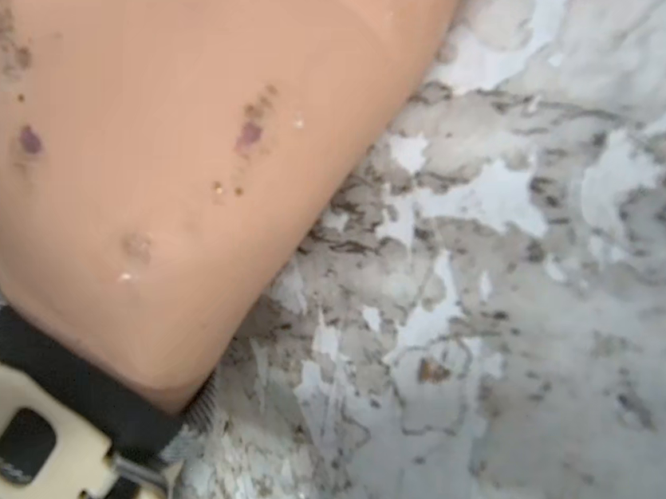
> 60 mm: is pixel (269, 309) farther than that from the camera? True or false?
True.
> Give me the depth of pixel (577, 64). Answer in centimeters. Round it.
9 cm.
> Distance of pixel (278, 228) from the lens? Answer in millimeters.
86 mm.
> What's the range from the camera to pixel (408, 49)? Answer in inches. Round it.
3 in.
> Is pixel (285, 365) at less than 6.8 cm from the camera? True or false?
False.
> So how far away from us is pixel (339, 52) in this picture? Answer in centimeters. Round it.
8 cm.
